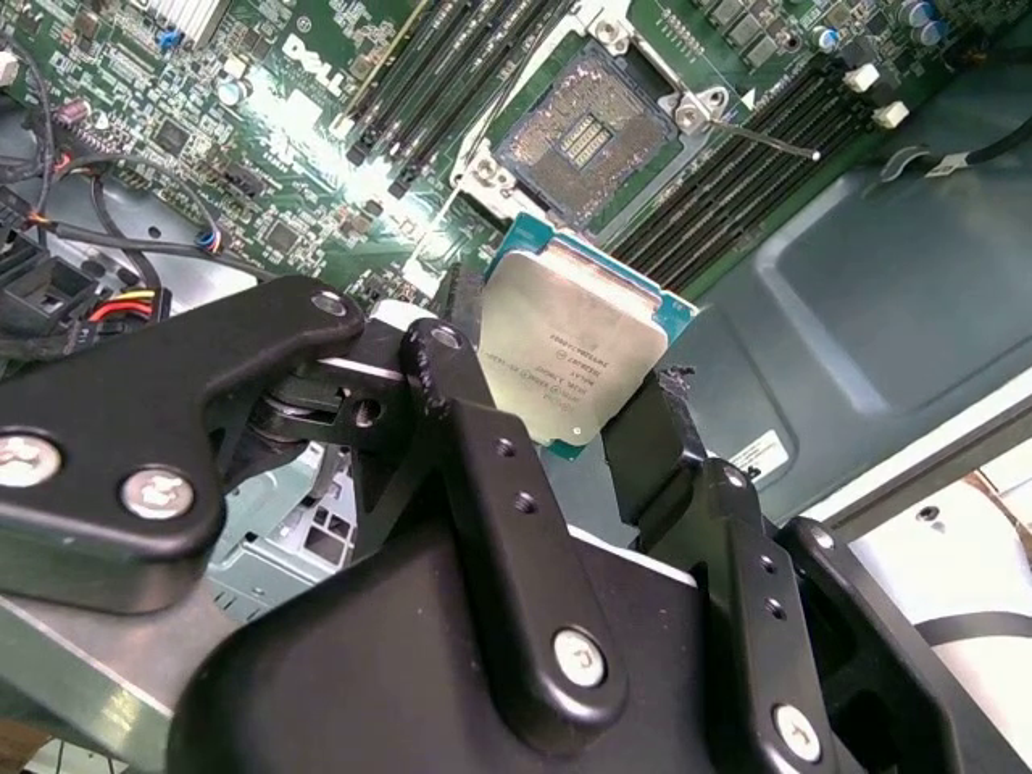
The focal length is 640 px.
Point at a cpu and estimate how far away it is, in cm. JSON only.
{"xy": [573, 345], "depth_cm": 14.4}
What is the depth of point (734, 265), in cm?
29.4
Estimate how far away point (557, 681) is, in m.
0.059
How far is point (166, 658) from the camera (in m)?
0.059
